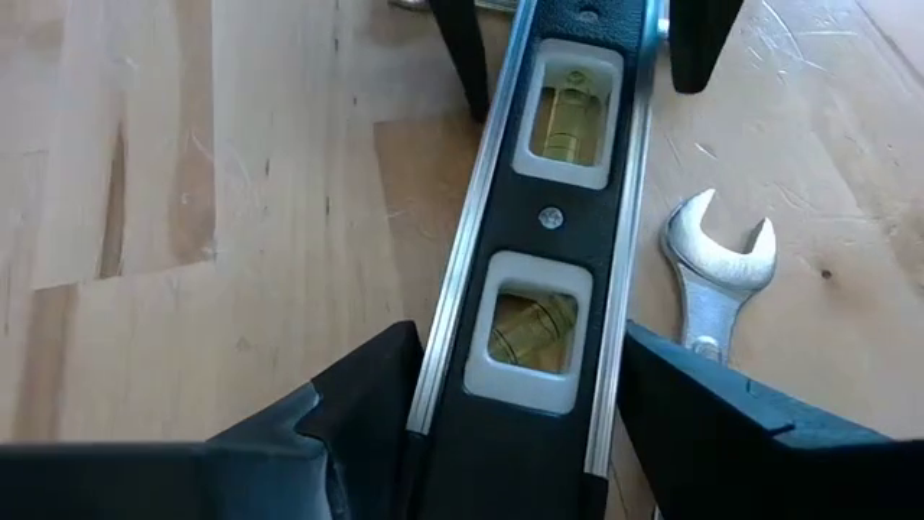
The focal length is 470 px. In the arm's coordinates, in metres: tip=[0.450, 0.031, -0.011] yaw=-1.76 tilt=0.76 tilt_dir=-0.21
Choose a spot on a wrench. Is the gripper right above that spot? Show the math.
Wrench: at (724, 275)
Going straight down, the gripper lands at: (516, 340)
Error right in the image ≈ 0.050 m
Error up in the image ≈ 0.016 m
Image right, in the arm's axes = (cos(yaw), sin(yaw)) = (cos(-1.76), sin(-1.76)) = (-0.188, -0.982)
Image up, in the arm's axes = (-sin(yaw), cos(yaw)) = (0.982, -0.188)
Move = error right × image right + error up × image up = 0.050 × (-0.188, -0.982) + 0.016 × (0.982, -0.188) = (0.006, -0.052) m
New position = tip + move = (0.450, 0.031) + (0.006, -0.052) = (0.456, -0.021) m
Length of the move = √(0.006² + (-0.052)²) = 0.052 m
Lined up (within 0.02 m)? 0.052 ≥ 0.02, so no
